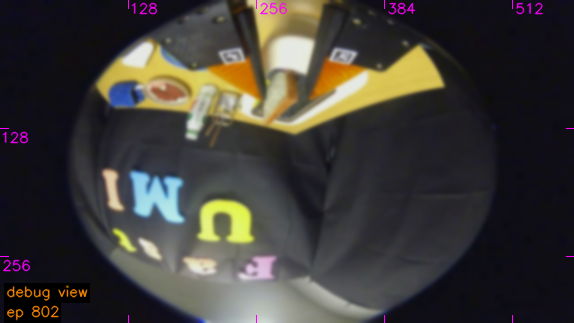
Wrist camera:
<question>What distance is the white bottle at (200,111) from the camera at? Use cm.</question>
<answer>33.0</answer>
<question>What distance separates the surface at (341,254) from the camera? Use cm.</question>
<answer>61.0</answer>
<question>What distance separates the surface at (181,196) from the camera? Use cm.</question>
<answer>57.6</answer>
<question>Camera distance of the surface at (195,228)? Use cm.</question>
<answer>58.4</answer>
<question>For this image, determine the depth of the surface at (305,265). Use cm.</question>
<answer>76.5</answer>
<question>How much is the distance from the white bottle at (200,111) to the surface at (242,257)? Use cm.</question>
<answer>91.6</answer>
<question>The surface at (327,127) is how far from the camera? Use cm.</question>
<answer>91.9</answer>
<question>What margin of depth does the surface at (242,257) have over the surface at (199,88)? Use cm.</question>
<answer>30.5</answer>
